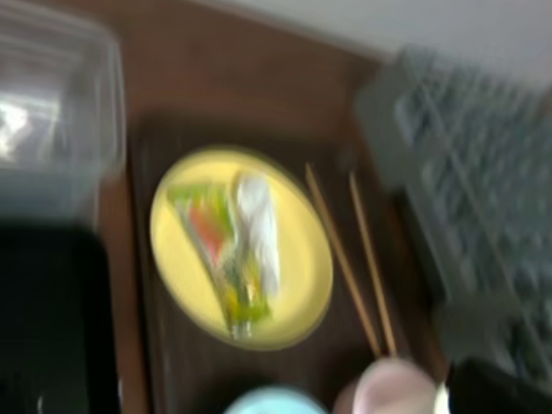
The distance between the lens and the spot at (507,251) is 65.2 cm.
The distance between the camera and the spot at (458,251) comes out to 53.3 cm.
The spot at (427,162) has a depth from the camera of 57.2 cm.
